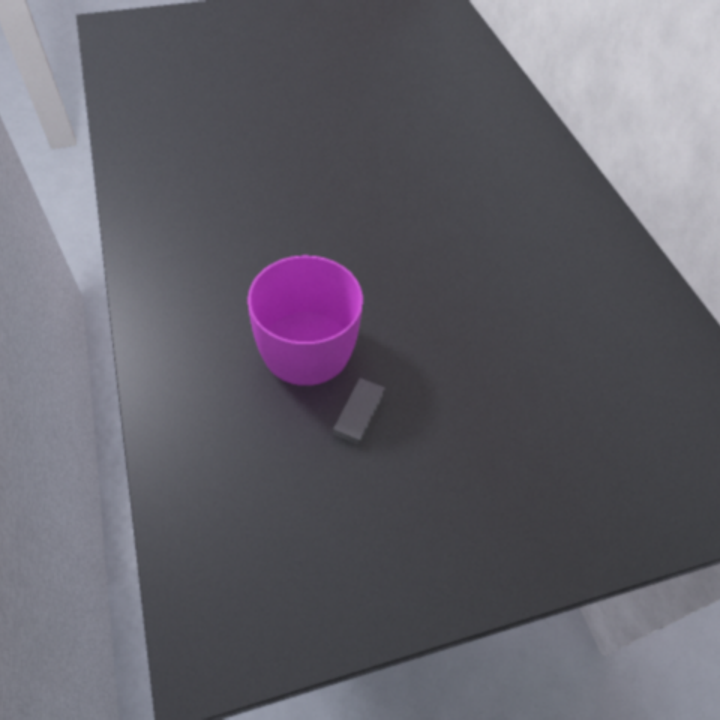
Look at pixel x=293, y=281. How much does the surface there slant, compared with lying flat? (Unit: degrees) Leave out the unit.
87
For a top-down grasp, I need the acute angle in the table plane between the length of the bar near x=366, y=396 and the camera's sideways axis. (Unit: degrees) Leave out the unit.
67
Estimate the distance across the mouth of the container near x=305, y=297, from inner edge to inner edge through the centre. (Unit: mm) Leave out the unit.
132
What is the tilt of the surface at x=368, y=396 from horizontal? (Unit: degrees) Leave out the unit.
1
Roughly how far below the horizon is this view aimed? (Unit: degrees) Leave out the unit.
55
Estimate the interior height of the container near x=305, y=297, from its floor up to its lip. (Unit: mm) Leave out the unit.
100
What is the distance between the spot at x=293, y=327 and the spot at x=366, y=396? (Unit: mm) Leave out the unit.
149
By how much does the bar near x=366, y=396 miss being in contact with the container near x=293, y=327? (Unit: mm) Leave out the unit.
27
